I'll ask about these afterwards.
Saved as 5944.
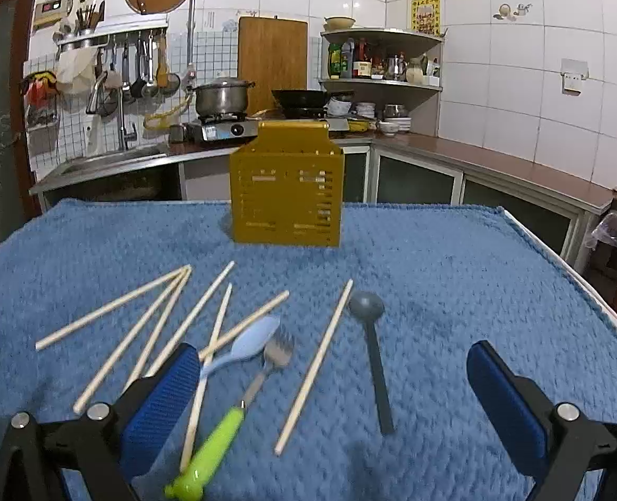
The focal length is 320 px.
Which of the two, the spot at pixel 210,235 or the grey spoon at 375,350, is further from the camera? spot at pixel 210,235
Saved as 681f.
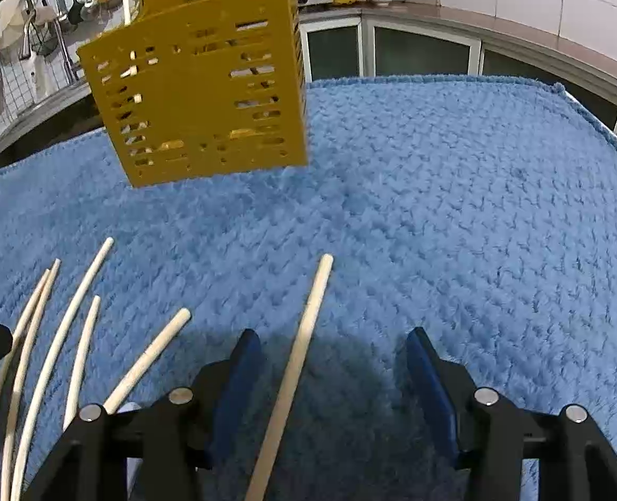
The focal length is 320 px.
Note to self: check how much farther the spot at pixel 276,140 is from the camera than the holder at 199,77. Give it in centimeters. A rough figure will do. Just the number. 4
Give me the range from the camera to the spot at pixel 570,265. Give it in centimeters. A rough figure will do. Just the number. 14
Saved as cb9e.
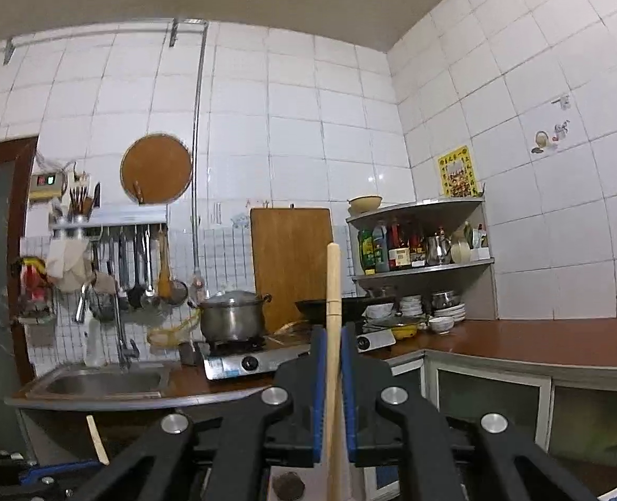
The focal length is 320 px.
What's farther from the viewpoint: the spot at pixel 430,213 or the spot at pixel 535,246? spot at pixel 430,213
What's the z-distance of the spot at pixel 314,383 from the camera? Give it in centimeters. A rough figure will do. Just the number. 9
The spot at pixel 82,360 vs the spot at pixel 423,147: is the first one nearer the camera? Yes.
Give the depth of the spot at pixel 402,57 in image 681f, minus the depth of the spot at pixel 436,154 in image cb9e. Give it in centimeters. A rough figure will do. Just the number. -76
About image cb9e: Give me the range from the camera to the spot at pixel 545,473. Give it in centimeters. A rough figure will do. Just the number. 4
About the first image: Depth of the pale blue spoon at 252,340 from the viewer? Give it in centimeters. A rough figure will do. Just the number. 27
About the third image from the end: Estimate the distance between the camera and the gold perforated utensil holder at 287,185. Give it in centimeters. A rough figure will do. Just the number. 42
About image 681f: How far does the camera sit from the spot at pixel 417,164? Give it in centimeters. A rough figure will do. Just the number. 21
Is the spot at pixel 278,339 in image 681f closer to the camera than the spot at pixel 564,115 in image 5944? Yes.
